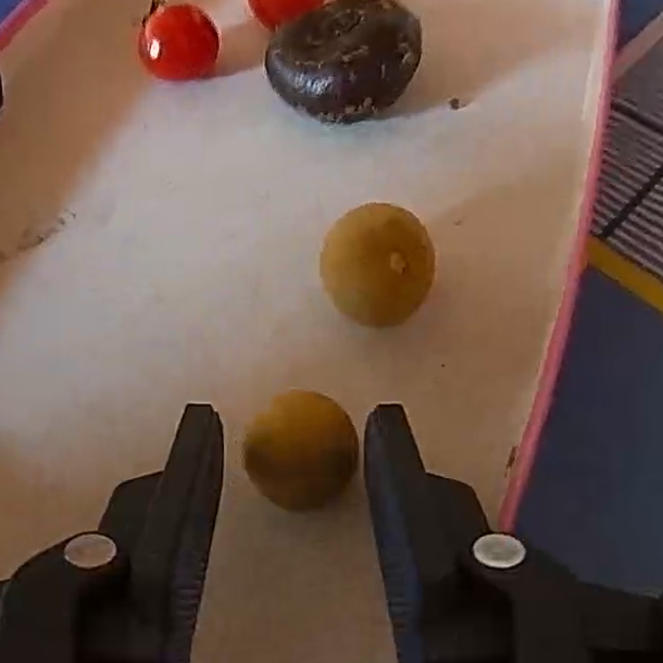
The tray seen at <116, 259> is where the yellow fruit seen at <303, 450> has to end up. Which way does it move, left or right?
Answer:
left
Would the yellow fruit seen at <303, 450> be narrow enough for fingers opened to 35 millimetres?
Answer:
yes
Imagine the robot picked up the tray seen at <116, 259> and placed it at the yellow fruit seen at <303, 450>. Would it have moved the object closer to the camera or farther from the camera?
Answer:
closer
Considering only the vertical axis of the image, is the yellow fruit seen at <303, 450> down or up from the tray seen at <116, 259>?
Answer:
down
